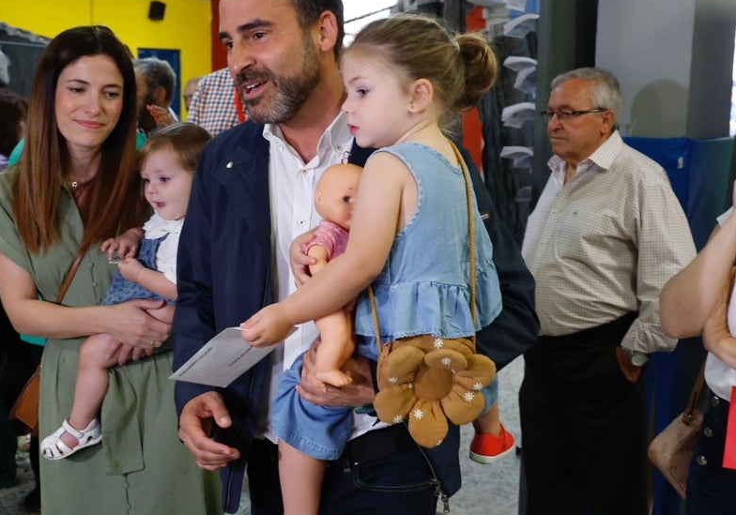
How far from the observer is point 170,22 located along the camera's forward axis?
15708 mm

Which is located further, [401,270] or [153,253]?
[153,253]

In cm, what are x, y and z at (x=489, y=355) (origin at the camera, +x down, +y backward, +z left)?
(16, -158, -20)

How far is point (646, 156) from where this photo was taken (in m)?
3.08

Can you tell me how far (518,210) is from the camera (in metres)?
4.12

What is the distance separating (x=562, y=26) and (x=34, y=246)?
2.03 meters

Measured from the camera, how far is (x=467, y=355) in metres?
1.45

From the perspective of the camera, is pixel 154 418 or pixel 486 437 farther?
pixel 154 418

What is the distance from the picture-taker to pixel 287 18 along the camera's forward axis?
5.67 feet

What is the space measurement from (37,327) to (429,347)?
1195 mm

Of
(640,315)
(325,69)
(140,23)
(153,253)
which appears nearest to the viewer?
(325,69)

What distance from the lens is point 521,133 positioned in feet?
12.4

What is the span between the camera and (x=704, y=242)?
3183 mm

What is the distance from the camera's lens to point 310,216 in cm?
172

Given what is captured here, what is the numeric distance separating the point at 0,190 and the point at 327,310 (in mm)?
1189

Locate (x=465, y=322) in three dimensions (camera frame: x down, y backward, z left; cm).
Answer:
(10, -147, -15)

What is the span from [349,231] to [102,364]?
99 centimetres

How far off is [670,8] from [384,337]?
2148mm

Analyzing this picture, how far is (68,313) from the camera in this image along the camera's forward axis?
222 centimetres

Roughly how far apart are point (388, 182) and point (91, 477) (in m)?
1.28

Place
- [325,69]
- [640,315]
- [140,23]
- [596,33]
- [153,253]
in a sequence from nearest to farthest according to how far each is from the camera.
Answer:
[325,69] → [153,253] → [640,315] → [596,33] → [140,23]

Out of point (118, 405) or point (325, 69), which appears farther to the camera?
point (118, 405)

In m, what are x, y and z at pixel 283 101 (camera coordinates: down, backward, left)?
(-0.28, -1.70, 0.15)
